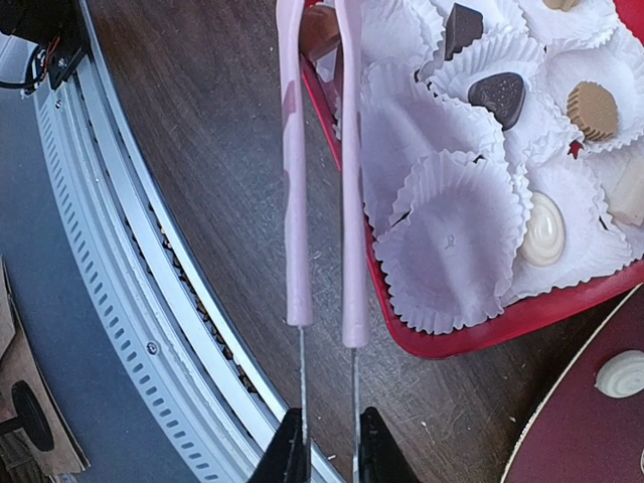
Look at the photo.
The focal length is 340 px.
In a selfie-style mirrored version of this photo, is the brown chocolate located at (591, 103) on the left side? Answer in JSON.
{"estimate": "yes"}
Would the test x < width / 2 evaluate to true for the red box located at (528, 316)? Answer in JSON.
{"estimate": "no"}
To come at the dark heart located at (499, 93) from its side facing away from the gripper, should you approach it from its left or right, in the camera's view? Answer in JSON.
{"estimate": "right"}
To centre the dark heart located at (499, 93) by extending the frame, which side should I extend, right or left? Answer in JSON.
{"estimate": "right"}
